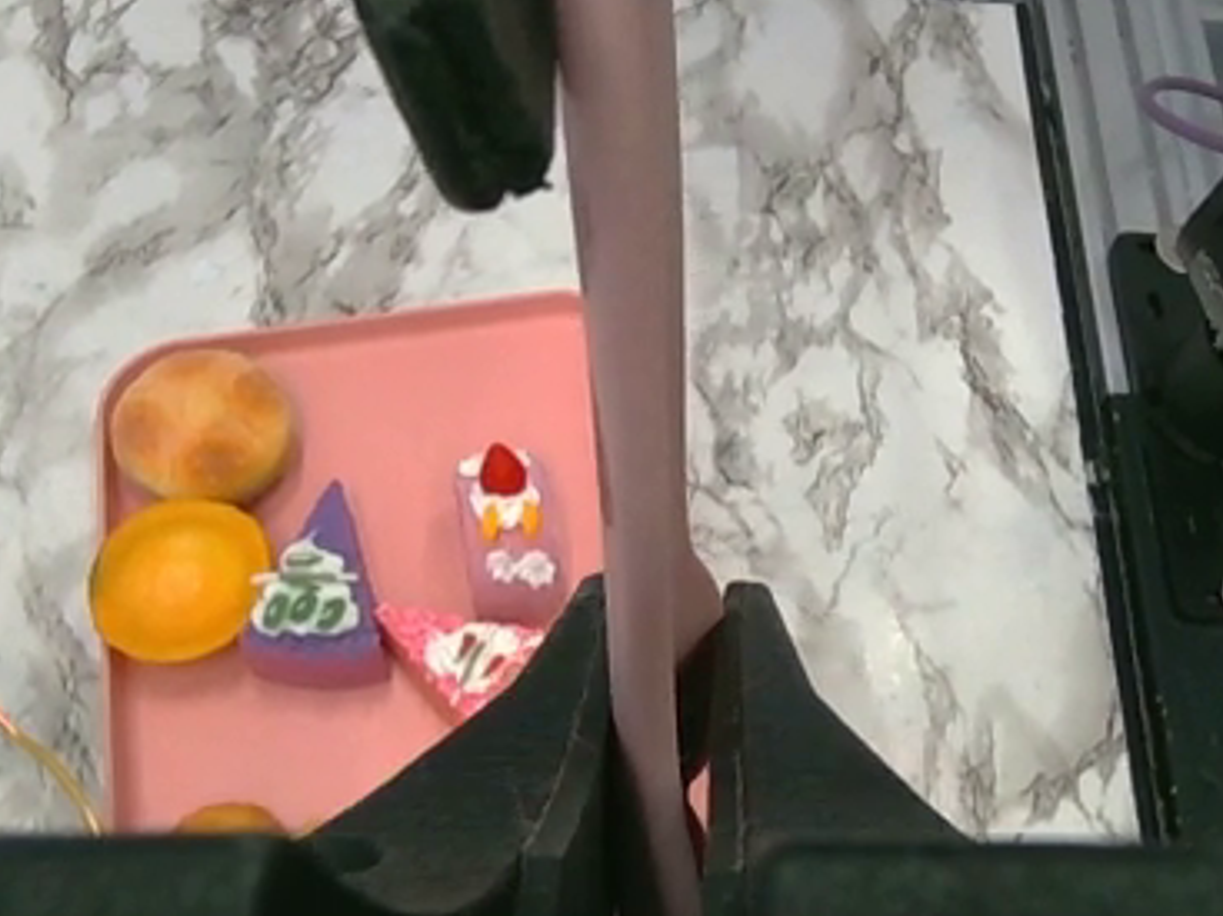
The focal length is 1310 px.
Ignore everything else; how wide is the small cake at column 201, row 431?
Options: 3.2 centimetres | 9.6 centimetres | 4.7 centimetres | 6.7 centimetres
6.7 centimetres
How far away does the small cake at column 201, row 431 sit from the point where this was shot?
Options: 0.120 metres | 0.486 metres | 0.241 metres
0.486 metres
